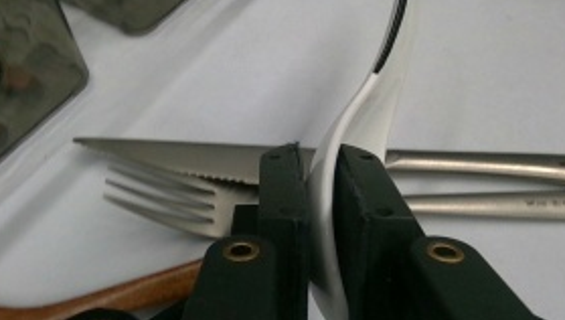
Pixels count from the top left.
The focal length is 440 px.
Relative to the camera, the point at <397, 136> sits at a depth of 0.191 metres.
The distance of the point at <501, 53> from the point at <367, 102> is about 0.142 metres.
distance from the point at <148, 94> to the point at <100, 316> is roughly 0.151 metres
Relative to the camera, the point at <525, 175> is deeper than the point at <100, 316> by 0.116 metres.
